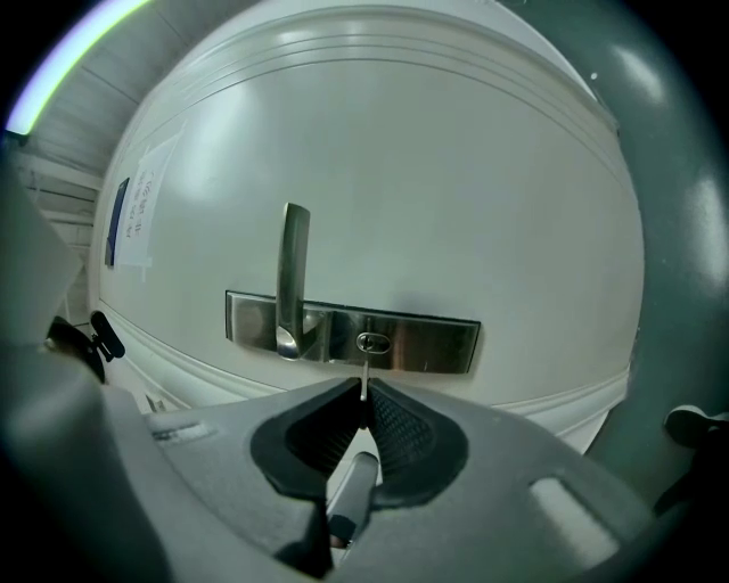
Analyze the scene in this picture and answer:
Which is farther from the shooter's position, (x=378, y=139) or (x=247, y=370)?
(x=247, y=370)

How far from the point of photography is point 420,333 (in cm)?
17.1

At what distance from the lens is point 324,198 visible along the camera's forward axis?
0.17 metres

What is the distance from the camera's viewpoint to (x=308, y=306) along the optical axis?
0.17 meters

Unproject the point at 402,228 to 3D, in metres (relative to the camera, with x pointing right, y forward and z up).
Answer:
(0.038, 0.170, 0.065)

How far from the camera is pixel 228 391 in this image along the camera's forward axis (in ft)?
0.61

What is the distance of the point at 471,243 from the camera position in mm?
169

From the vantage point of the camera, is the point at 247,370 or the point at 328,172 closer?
the point at 328,172

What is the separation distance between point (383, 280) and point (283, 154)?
19.7 centimetres

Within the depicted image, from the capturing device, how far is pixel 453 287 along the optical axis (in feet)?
0.57

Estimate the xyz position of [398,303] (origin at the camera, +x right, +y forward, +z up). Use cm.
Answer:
(3.3, 17.5, -1.3)

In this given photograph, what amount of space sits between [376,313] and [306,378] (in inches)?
4.52

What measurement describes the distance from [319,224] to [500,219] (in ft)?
0.69

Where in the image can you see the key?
(365, 379)

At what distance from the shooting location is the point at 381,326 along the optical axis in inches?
6.71

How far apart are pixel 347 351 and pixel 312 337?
0.04m

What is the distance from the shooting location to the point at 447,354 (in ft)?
0.57
